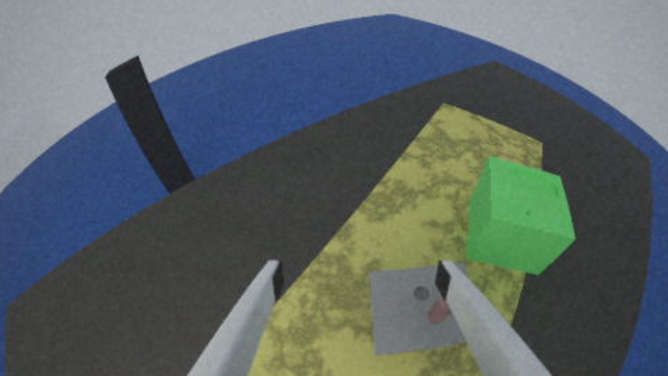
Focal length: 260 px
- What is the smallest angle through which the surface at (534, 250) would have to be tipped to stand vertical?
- Roughly 0°.
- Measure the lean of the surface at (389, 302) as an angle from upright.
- Roughly 90°.
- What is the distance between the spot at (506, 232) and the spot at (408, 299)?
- Roughly 4.1 in.
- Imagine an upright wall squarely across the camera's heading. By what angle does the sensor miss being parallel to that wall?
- Roughly 47°.
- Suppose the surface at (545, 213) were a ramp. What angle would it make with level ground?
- Roughly 0°.
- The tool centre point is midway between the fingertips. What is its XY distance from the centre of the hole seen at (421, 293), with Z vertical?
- Roughly 2.2 in.
